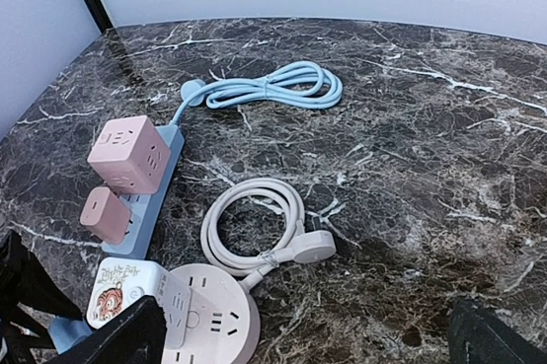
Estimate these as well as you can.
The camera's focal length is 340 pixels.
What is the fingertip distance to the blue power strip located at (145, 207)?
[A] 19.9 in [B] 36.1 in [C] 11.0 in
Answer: C
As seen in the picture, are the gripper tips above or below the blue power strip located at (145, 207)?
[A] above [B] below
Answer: B
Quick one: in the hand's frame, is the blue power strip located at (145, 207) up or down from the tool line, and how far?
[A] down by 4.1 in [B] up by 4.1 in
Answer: A
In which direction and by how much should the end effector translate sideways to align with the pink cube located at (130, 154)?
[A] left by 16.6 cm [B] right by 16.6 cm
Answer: A
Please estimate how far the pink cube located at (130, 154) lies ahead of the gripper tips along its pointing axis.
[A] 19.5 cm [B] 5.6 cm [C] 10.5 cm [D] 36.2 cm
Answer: A
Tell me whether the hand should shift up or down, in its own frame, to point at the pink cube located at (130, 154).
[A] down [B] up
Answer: A
